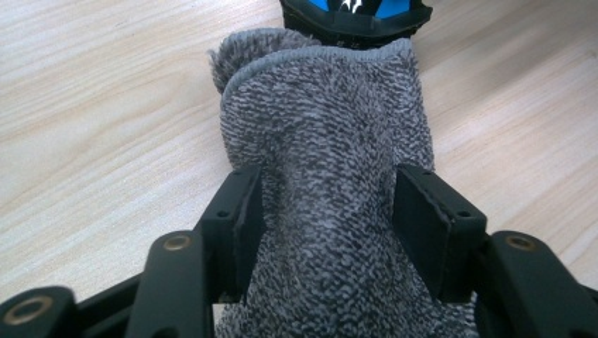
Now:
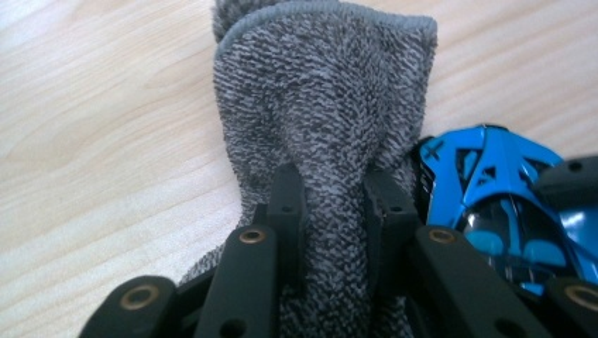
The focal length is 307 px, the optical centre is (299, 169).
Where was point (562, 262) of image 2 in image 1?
out of view
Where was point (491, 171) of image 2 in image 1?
out of view
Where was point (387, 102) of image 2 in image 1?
moved
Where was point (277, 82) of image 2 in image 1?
moved
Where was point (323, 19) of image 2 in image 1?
moved
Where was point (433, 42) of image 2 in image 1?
moved
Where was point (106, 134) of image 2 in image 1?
out of view
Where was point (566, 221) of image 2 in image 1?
out of view
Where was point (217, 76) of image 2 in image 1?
moved
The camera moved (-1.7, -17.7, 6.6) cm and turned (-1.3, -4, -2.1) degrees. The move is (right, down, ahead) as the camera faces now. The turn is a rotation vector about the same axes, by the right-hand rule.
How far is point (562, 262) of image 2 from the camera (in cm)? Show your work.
Match in image 1: out of view, so can't triangulate
Depth by eye ≈ 9.7 cm
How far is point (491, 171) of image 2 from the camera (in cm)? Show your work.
Match in image 1: out of view, so can't triangulate
Depth by eye ≈ 11.0 cm
